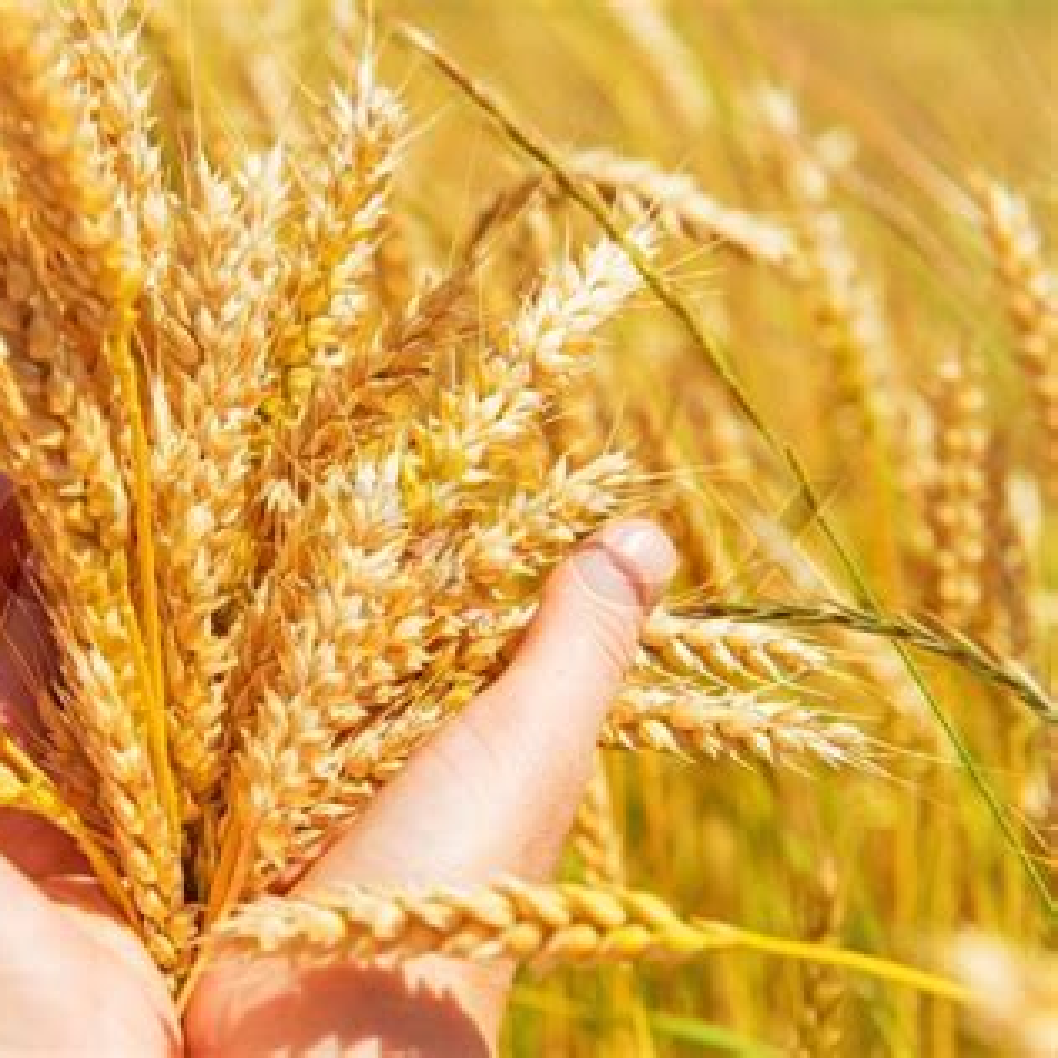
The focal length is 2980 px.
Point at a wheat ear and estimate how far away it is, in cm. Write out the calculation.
Location: (517, 932)
Opposite edges: (229, 919), (965, 992)
Size in pixels = sqrt((965 - 229)^2 + (992 - 919)^2) = 740 px
Actual size: about 15.0 cm
Depth = focal length * actual size / size in pixels = 2980 * 15.0 / 740 = 60.4 cm
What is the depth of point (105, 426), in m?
0.653
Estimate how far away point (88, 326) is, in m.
0.651
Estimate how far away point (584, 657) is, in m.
0.706
